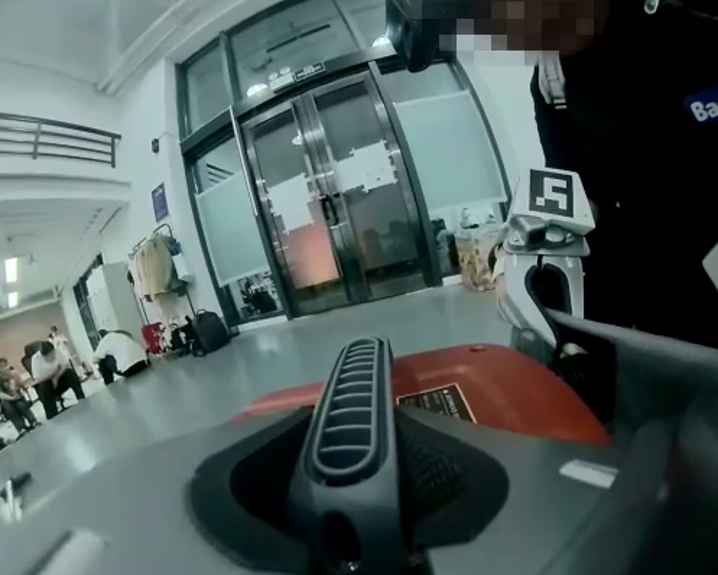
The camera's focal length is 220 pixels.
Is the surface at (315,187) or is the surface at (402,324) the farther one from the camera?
the surface at (315,187)
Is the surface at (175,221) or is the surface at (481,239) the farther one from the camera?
the surface at (175,221)
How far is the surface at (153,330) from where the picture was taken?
2.14 m
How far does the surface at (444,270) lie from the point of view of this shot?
2.27 m
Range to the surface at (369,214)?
2.25 m
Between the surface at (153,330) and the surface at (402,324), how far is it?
3.06 m
